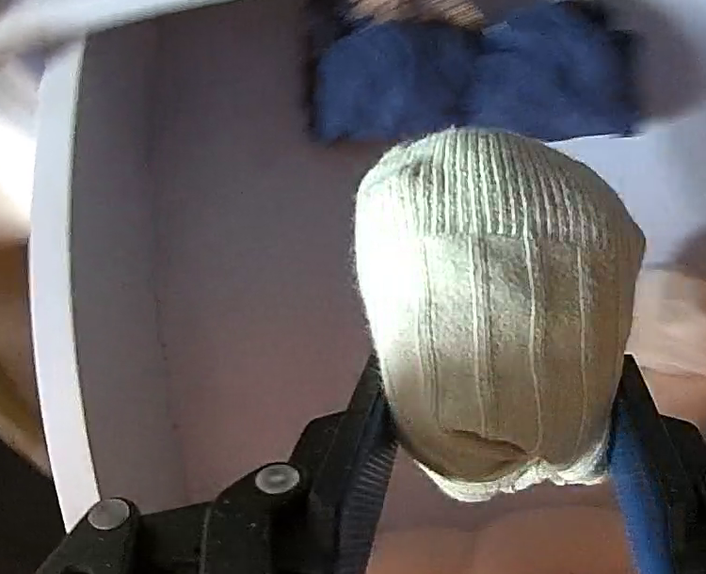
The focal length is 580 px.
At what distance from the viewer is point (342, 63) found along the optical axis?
0.27 metres

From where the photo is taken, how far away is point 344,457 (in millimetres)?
86

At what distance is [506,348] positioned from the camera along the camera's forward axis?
91mm

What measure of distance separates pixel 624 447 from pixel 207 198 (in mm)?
229

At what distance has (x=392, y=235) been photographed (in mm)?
98

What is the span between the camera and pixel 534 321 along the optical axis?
8.9 centimetres

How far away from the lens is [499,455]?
9.6cm

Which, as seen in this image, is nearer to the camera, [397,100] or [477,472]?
[477,472]

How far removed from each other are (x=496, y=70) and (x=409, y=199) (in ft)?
0.65

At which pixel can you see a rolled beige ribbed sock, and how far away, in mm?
(498,302), 90 mm

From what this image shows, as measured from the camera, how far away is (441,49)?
0.26 metres

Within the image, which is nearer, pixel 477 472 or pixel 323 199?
pixel 477 472

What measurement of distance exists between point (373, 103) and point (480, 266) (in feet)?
0.62

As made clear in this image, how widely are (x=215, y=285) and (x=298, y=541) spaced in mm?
203

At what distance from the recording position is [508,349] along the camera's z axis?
0.09 meters

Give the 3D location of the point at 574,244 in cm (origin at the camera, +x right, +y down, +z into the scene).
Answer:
(3.6, -0.7, 8.9)

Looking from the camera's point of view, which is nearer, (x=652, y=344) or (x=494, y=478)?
(x=494, y=478)

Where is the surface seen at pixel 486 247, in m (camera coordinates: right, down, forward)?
(0.021, -0.006, 0.091)
